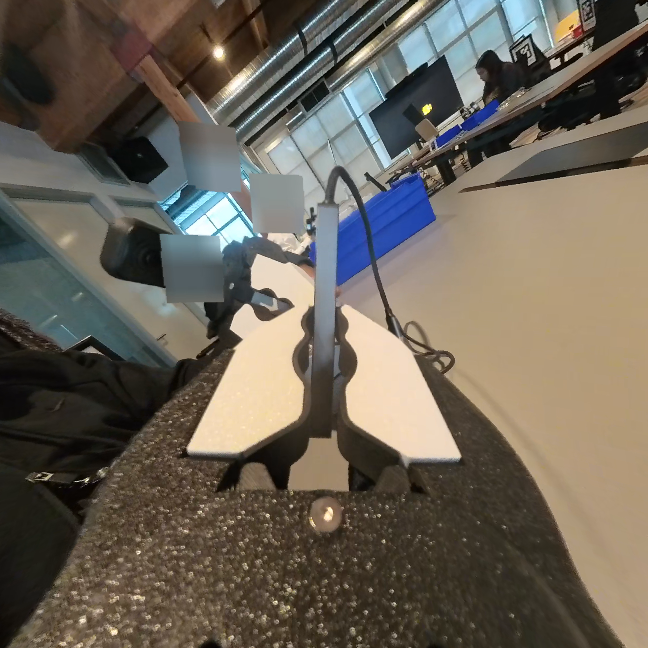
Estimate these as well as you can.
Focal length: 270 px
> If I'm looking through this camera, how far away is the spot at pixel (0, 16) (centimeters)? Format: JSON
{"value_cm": 200.4}
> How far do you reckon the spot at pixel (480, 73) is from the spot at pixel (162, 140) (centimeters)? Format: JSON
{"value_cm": 410.2}
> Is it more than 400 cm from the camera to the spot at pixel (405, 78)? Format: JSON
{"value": true}
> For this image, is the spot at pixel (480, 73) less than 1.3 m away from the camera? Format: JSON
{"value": false}
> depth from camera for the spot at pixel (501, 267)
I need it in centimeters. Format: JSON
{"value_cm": 29.3}
